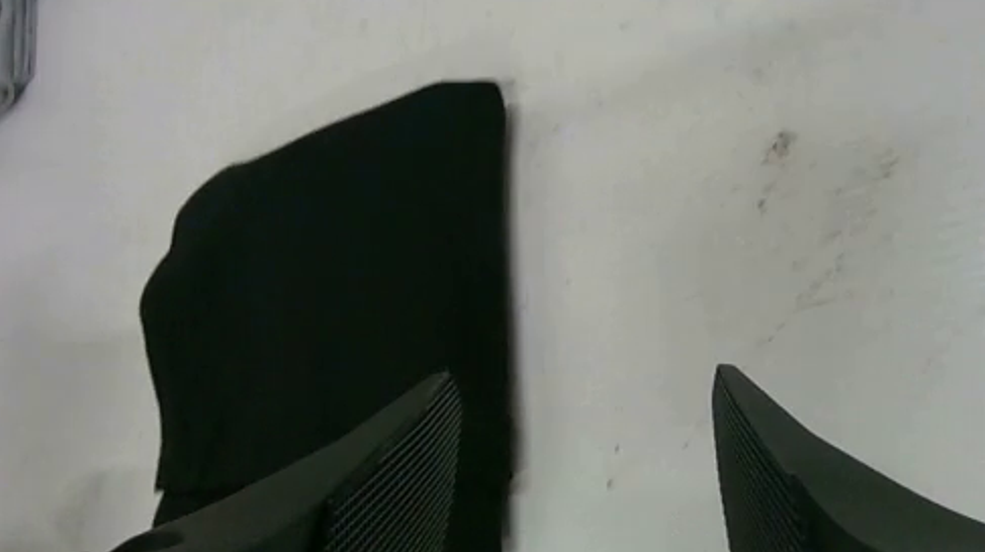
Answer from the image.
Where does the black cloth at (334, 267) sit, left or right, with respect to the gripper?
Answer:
left
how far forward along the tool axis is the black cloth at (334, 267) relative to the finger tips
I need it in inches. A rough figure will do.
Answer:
5 in
